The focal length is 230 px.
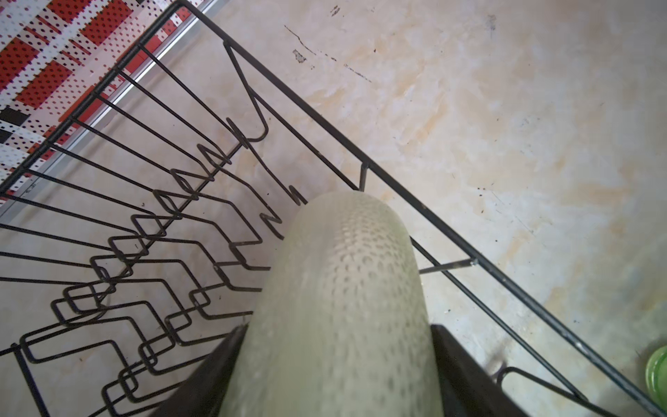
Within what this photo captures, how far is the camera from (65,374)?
267 millimetres

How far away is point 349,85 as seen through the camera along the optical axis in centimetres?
28.6

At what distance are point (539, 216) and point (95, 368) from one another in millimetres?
500

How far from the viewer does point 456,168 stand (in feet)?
0.821

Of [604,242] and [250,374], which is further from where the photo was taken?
[604,242]

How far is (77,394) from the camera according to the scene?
261mm

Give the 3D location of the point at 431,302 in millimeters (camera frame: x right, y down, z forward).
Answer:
(92, 89, 230)

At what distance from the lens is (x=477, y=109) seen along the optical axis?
10.19 inches

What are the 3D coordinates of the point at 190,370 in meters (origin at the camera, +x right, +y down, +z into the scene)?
(-0.158, 0.164, 0.249)

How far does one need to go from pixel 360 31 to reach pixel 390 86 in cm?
8.3

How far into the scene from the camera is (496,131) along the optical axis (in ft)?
0.825

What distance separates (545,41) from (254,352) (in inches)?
15.24

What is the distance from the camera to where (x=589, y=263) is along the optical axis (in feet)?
0.715

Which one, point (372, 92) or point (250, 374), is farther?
point (372, 92)

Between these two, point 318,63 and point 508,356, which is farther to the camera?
point 318,63

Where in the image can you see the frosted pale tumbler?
(339, 275)

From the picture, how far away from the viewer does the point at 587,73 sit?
25.0 cm

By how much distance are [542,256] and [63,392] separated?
1.736ft
